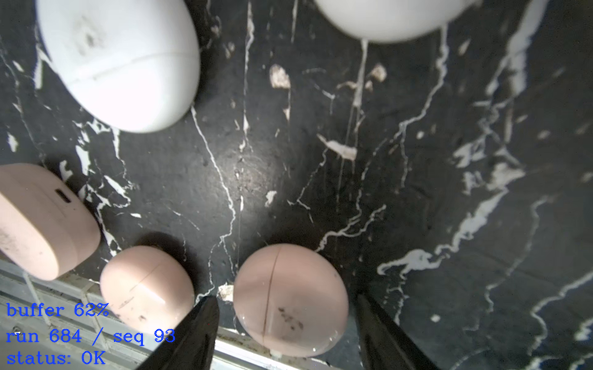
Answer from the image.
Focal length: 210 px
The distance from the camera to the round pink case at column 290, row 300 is 78 millimeters.
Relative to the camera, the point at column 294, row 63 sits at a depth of 69 millimeters.
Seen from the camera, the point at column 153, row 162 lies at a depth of 96 millimeters.
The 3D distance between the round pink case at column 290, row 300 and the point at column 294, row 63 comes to 79 millimeters.
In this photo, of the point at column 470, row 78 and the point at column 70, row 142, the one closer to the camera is the point at column 470, row 78.
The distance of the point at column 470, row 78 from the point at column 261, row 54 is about 64 millimeters.
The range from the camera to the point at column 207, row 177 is 92 millimeters.
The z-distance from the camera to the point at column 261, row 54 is 70 millimeters.
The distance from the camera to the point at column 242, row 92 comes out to 76 millimeters.
